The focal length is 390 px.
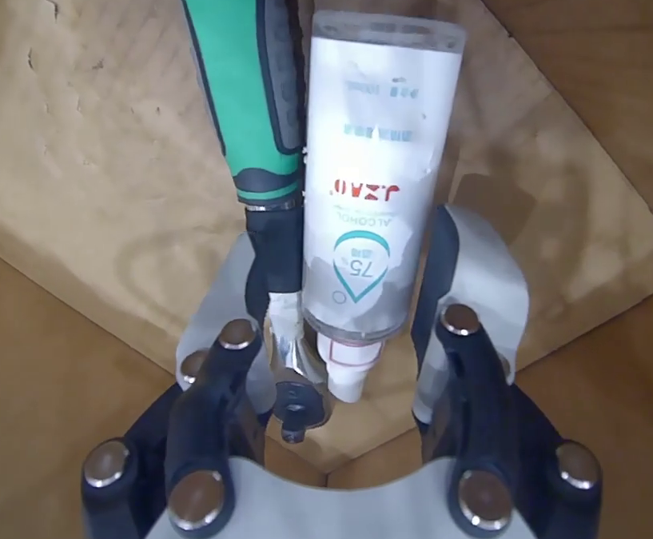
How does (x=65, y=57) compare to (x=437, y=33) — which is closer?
(x=437, y=33)

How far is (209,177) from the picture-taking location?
0.15m

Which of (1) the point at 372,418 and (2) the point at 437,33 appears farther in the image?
(1) the point at 372,418

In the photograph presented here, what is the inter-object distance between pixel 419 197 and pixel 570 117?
0.216 ft

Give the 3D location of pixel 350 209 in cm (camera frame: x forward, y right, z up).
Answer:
(10.9, 0.7, 1.6)

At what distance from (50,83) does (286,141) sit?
0.326 ft

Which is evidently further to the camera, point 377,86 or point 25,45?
point 25,45

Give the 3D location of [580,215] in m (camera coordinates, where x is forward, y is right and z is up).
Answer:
(0.135, 0.096, 0.019)

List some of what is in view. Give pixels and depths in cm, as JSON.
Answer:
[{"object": "green-handled ratchet wrench", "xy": [245, 60], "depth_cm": 10.1}, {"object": "white label", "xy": [376, 156], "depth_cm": 10.1}]

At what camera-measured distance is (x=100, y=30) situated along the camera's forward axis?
5.02 inches

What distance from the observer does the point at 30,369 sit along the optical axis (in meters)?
0.18

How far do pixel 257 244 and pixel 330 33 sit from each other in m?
0.07

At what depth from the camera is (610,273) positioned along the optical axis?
0.479 ft

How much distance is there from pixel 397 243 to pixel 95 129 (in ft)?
0.41

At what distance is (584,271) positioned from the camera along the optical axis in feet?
0.48

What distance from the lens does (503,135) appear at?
124 mm

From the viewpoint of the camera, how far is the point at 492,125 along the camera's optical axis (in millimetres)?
123

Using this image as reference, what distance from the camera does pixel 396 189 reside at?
10.5 centimetres
